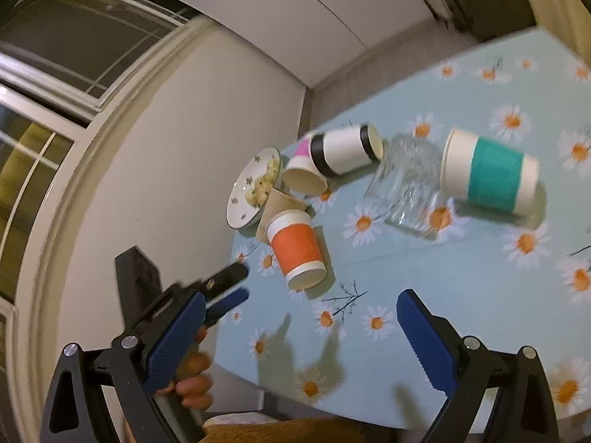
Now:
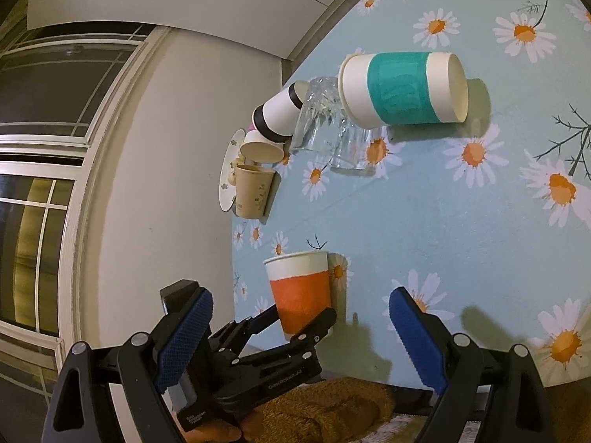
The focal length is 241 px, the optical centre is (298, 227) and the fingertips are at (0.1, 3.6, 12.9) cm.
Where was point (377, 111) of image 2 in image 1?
[469, 187]
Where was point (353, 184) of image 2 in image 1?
[410, 243]
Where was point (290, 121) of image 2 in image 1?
[347, 160]
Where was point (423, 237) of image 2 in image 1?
[473, 303]
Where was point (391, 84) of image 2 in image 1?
[492, 171]
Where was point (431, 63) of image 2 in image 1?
[526, 164]
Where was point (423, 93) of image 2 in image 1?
[514, 186]
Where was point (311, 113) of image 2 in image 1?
[396, 167]
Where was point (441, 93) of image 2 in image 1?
[528, 191]
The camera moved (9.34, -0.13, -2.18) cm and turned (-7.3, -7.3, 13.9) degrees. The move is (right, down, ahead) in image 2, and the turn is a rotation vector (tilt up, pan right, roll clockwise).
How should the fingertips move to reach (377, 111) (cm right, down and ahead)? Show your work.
Match in image 1: (469, 187)
Lens distortion: too large to triangulate
Depth: about 16.5 cm
Right of the camera: about 6.1 cm
Down from the camera: about -9.0 cm
Offset = (right, down, depth) - fingertips = (6.1, -9.0, 16.5) - (0.1, 3.6, 12.9) = (6.0, -12.6, 3.6) cm
Would closing now pinch that exact spot? no
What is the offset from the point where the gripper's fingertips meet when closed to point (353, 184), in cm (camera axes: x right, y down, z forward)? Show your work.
Match in image 1: (410, 243)
Lens distortion: too large to triangulate
Depth: about 25.2 cm
Right of the camera = (x - centre x) * depth / focal length = (353 - 298) * 25.2 / 241 = 5.8 cm
Down from the camera = (y - centre y) * depth / focal length = (184 - 227) * 25.2 / 241 = -4.5 cm
Offset = (right, down, depth) - fingertips = (5.8, -4.5, 25.2) - (0.1, 3.6, 12.9) = (5.7, -8.1, 12.3) cm
Would closing now pinch that exact spot? no
